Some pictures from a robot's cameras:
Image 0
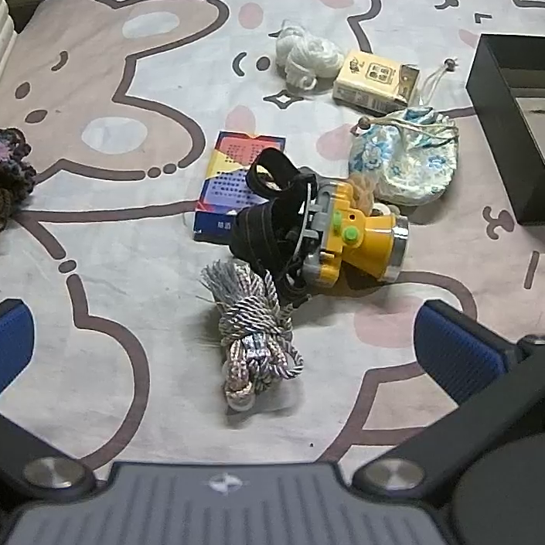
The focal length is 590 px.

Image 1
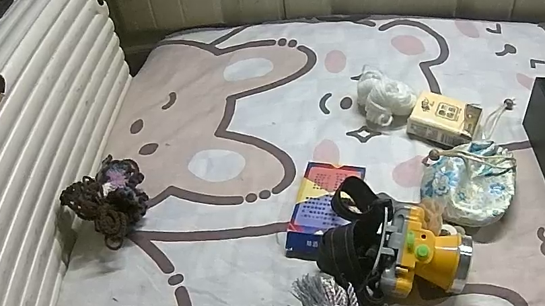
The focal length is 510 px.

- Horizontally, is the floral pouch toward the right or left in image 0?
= right
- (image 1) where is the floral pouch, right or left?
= right
